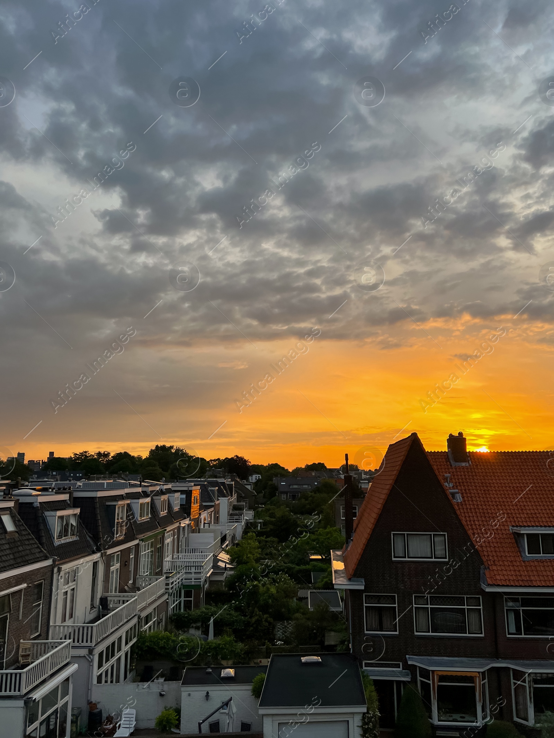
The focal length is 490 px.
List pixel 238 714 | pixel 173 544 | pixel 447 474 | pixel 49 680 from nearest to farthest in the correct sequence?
pixel 49 680, pixel 238 714, pixel 447 474, pixel 173 544

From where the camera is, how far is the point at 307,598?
1388 inches

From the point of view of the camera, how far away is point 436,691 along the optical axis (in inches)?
744

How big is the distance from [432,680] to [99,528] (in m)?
16.2

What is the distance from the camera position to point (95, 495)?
80.8ft

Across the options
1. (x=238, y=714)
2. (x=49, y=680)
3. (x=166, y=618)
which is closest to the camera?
(x=49, y=680)

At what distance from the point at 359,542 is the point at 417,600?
3497 millimetres

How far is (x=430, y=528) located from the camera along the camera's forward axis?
21.1 meters

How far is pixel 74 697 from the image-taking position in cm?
1884

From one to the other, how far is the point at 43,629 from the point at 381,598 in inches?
529

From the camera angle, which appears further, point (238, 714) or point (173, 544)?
point (173, 544)

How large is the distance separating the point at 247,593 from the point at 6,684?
63.7 ft

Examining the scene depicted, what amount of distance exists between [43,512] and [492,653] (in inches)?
748

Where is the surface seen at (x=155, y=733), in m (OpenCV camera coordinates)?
(-4.54, 13.61, 18.11)

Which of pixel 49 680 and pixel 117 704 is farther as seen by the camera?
pixel 117 704

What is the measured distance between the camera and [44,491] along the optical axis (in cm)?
2373

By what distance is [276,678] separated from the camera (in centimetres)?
1797

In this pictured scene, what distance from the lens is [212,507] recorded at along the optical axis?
186ft

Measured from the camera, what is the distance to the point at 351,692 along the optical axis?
1708cm

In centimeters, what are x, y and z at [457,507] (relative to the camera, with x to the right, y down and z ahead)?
(831, 636, 2234)

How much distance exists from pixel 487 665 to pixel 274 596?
47.8ft

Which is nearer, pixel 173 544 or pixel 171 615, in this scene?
pixel 171 615

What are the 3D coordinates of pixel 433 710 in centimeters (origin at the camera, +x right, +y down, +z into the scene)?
(600, 1310, 1859)
